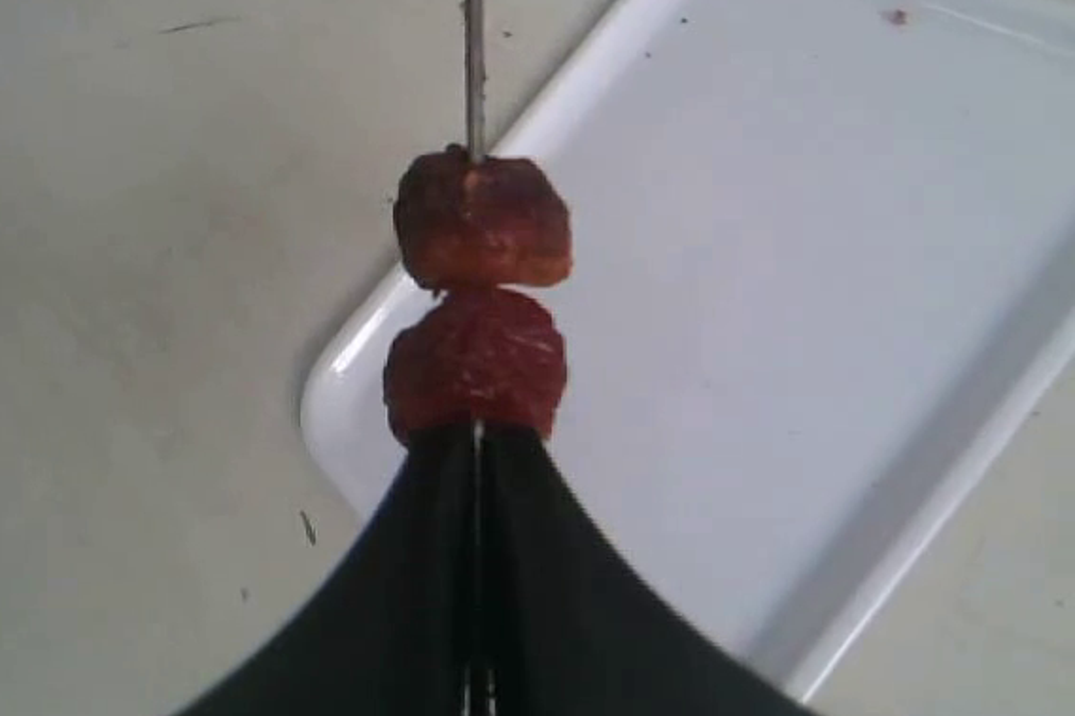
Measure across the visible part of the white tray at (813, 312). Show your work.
Real size ~ 19.8 cm
Edge pixels: (563, 68), (1019, 424)
Size in pixels = sqrt((1019 - 563)**2 + (424 - 68)**2) = 579 px
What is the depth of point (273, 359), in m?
0.378
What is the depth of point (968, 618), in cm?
23.2
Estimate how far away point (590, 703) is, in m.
0.063
